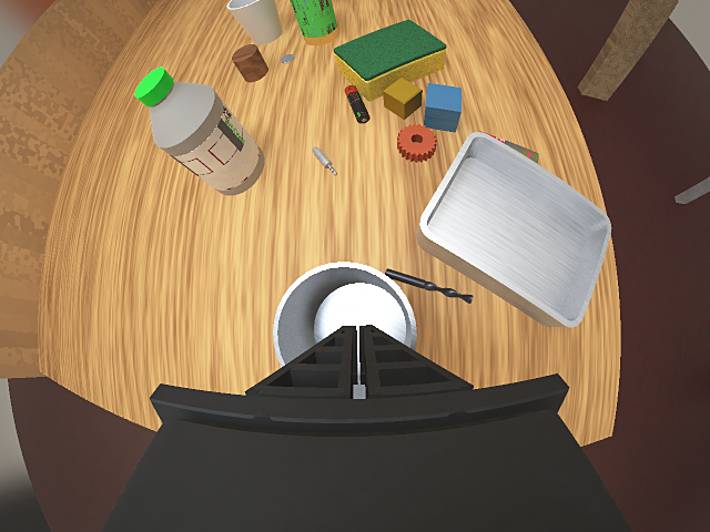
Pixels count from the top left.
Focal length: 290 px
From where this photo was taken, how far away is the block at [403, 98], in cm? 25 cm
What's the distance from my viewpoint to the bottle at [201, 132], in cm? 19 cm
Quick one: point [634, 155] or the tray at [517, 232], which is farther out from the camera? point [634, 155]
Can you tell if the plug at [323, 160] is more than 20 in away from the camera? no
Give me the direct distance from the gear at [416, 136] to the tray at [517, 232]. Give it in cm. 13 cm
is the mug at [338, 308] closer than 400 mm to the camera yes
